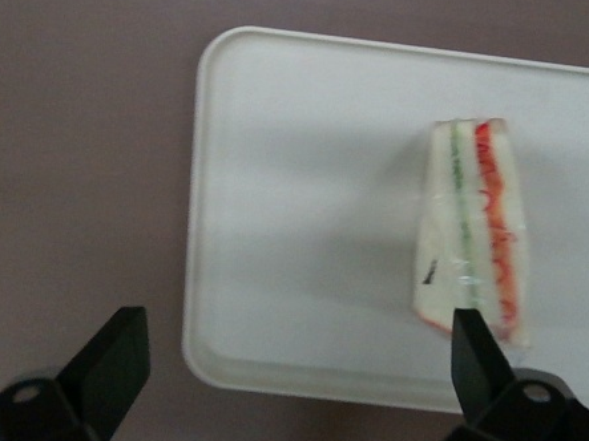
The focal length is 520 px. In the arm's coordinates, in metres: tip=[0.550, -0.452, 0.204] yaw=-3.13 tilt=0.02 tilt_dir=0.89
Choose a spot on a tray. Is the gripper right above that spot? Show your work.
Tray: at (314, 122)
Going straight down, the gripper lands at: (327, 171)
Gap right in the image ≈ -0.009 m
Gap up in the image ≈ 0.035 m
Image right, in the arm's axes = (cos(yaw), sin(yaw)) = (cos(-3.13), sin(-3.13)) = (-1.000, -0.012)
Image up, in the arm's axes = (-sin(yaw), cos(yaw)) = (0.012, -1.000)
Move = gap right × image right + gap up × image up = -0.009 × (-1.000, -0.012) + 0.035 × (0.012, -1.000) = (0.009, -0.035) m
Goal = tip + move = (0.550, -0.452) + (0.009, -0.035) = (0.559, -0.487) m
Distance to move = √(0.009² + (-0.035)²) = 0.036 m
Lined up (within 0.02 m)? 0.036 ≥ 0.02, so no
